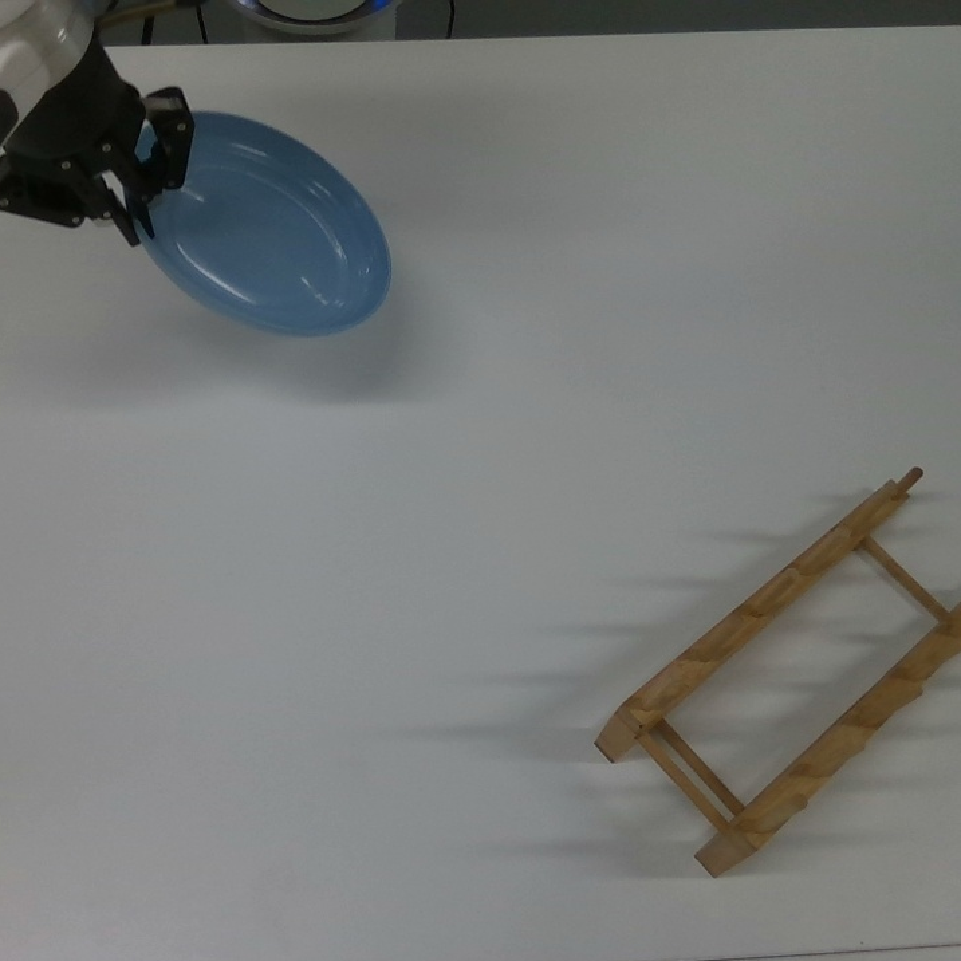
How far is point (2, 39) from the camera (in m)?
0.566
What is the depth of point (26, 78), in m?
0.585
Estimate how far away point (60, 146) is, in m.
0.650
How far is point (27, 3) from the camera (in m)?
0.562
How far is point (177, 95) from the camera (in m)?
0.707
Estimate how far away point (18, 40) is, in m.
0.569
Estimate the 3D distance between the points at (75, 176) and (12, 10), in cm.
14.3
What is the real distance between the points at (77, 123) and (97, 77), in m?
0.027
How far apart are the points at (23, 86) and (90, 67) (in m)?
0.053
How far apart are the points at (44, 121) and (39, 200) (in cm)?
9.3
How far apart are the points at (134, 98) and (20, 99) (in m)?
0.113
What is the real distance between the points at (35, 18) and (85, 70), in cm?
5.6
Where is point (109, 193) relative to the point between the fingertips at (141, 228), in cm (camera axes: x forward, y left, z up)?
-3.6, 1.2, 1.4
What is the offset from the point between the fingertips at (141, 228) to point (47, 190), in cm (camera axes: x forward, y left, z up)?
-6.4, 4.2, 0.9
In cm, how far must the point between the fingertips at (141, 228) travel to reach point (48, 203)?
8.0
